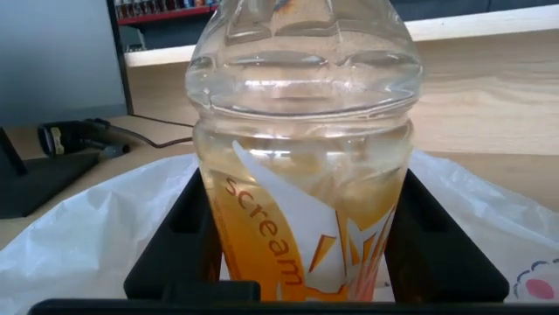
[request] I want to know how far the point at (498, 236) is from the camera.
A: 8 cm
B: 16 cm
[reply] B: 16 cm
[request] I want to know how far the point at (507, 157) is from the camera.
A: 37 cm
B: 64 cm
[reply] A: 37 cm
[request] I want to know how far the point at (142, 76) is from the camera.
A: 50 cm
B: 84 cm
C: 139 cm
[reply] A: 50 cm
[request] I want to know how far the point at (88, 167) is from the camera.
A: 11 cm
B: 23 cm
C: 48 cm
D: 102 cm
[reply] C: 48 cm
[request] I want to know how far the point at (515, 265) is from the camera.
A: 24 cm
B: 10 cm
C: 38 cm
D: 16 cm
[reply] D: 16 cm
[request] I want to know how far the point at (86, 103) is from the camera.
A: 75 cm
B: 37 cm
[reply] B: 37 cm
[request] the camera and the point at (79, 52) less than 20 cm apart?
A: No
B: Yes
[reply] A: No
